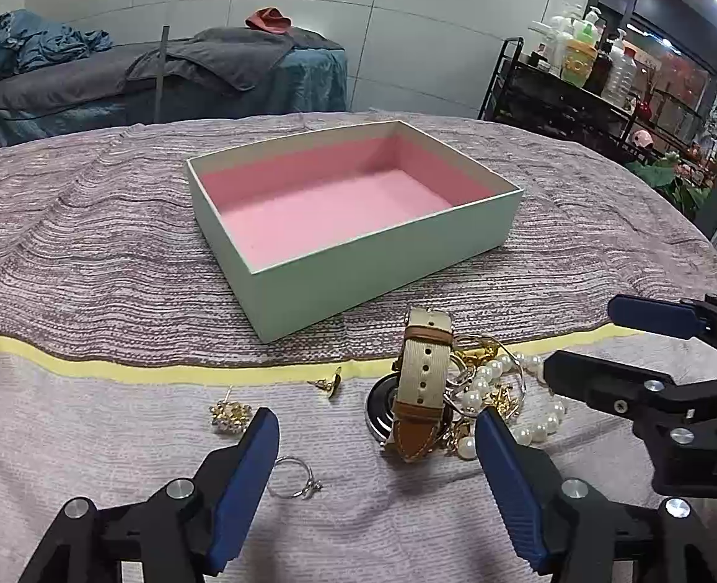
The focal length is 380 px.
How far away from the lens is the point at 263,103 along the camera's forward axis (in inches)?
32.11

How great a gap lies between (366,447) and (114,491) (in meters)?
0.11

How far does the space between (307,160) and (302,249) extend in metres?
0.09

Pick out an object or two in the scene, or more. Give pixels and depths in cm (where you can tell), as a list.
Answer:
- open pale-green box [377,267]: 20.9 cm
- bedspread [67,261]: 21.1 cm
- silver ring [294,476]
- tan-strapped watch [421,391]: 12.6 cm
- gold cluster earring [231,411]: 15.3 cm

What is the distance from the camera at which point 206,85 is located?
731 millimetres

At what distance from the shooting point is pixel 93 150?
0.35 metres

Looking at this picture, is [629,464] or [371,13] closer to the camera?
[629,464]

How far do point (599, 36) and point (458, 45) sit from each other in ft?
1.77

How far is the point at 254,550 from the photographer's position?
0.11 m

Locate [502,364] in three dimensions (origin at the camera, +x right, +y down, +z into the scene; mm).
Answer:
(77, 38, 190)

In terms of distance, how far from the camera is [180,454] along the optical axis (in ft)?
0.46

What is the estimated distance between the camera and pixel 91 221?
0.809 feet

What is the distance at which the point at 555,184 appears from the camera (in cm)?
37.7

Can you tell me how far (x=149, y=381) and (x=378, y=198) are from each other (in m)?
0.23

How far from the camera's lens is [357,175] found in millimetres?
341

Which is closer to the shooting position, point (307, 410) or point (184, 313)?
point (307, 410)

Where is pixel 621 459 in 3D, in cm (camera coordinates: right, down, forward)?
(13.3, 8.4, 14.6)

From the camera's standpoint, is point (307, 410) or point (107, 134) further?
point (107, 134)
